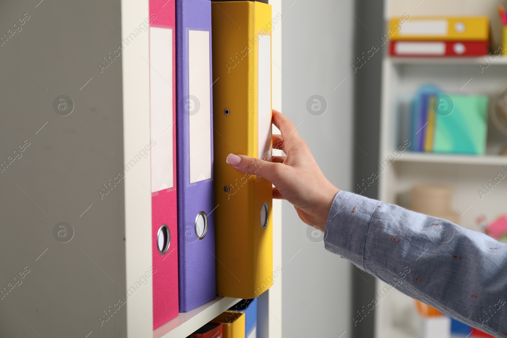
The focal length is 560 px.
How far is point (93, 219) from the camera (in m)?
0.73
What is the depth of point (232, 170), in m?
0.88
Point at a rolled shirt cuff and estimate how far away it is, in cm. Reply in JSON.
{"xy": [349, 225], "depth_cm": 97.5}
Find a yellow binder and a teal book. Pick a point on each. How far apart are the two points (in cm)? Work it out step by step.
Yellow binder: pixel (439, 28), depth ≈ 167.8 cm
Teal book: pixel (461, 124), depth ≈ 177.2 cm
Gap across the image ≈ 29.5 cm
Depth gap = 177.2 - 167.8 = 9.4 cm
Total distance = √(gap across the image² + depth gap²) = √(29.5² + 9.4²) = 31.0 cm
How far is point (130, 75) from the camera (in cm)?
71.8
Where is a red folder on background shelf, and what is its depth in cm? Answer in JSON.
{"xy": [439, 48], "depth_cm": 170.3}
